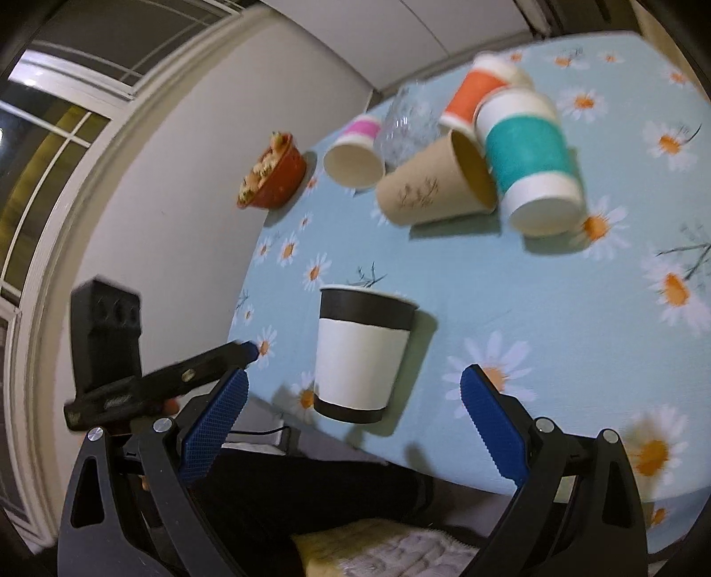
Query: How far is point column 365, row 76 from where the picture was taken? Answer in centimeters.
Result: Close to 121.1 cm.
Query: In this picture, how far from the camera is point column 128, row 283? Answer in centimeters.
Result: Its depth is about 53.6 cm.
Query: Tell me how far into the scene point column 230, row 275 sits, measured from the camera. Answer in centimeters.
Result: Around 75.7 cm.
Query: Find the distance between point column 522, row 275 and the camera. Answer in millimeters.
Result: That's 161 mm.
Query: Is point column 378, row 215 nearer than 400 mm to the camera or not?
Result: Yes
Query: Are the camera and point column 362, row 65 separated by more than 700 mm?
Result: Yes
